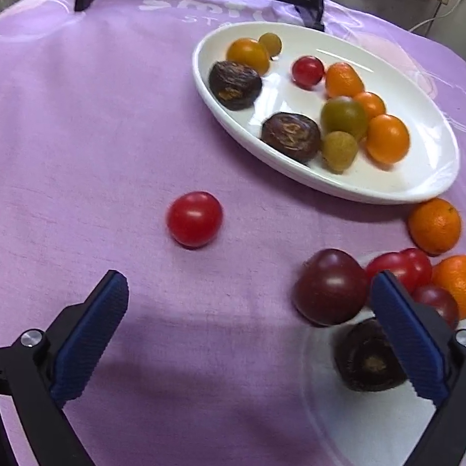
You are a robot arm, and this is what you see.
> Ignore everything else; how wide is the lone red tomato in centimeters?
3.1
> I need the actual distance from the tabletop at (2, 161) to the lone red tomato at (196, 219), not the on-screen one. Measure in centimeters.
14.4
